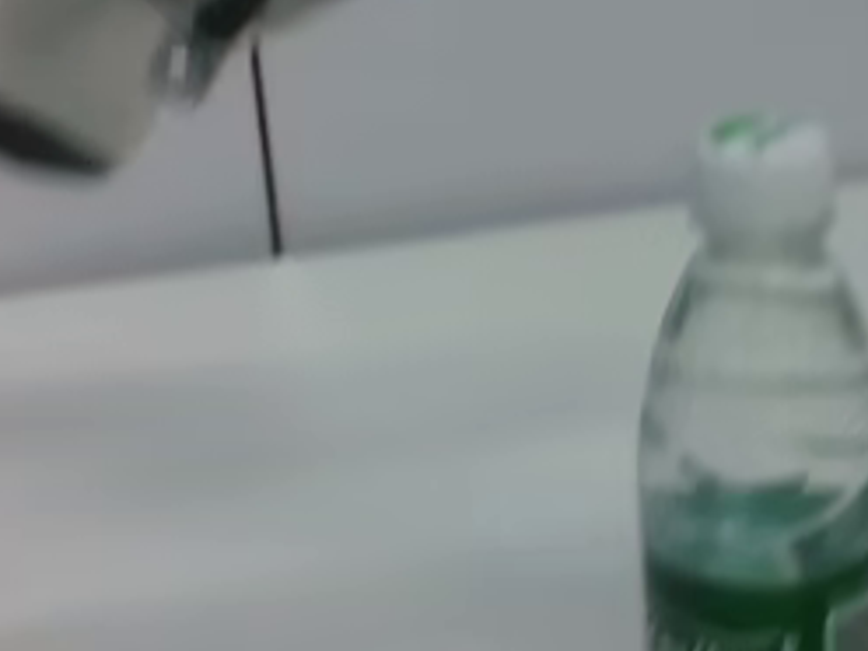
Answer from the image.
<question>Which object is physically narrower, the white cap at x=761, y=166 or the bottle?</question>
<answer>the white cap</answer>
<question>Vertically in the frame, which direction is the white cap at x=761, y=166 from the bottle: down or up?</question>
<answer>up</answer>
